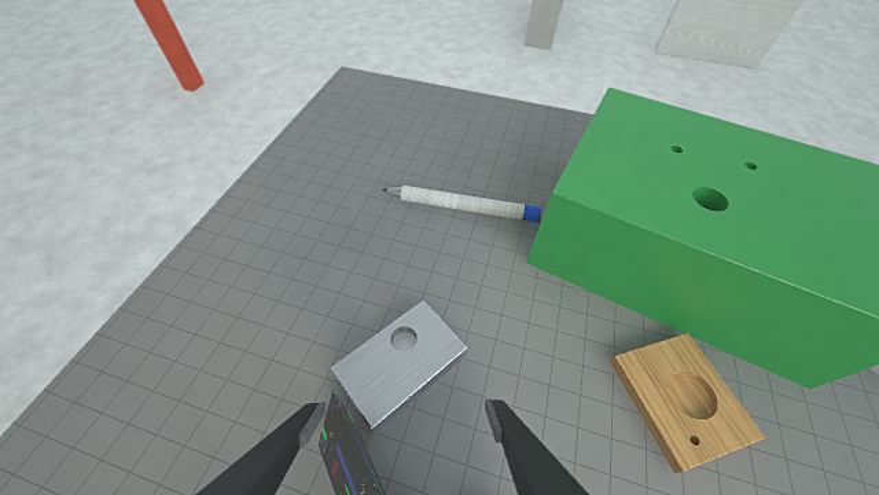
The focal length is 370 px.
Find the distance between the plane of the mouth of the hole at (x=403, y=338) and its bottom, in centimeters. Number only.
0.9

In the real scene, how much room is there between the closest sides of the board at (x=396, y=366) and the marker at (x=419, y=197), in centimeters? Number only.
8.9

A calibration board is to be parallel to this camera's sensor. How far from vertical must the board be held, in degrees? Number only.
53

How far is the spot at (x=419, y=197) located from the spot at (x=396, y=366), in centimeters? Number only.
13.7

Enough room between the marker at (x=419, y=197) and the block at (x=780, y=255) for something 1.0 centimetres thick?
Nope.

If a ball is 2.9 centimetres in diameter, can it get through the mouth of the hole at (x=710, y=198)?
Nope.

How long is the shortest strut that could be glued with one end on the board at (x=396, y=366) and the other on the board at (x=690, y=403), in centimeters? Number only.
8.8

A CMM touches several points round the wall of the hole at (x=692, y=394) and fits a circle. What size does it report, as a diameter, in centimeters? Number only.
2.6

